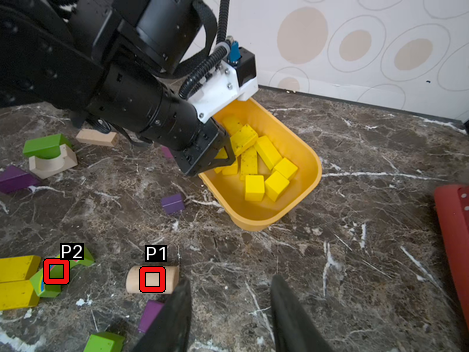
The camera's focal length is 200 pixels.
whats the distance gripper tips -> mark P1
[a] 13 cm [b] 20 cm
b
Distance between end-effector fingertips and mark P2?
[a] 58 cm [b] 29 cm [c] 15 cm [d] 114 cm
b
